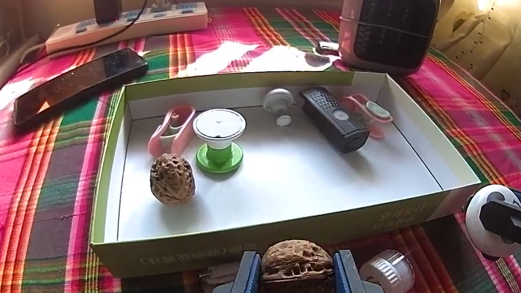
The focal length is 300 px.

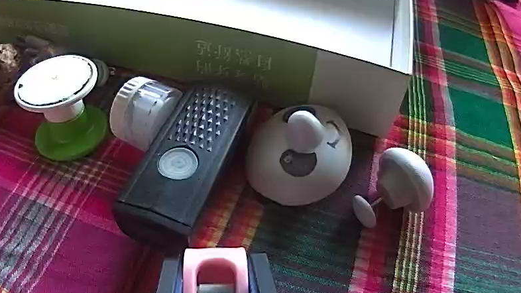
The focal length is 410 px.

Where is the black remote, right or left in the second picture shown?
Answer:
left
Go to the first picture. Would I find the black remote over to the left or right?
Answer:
right
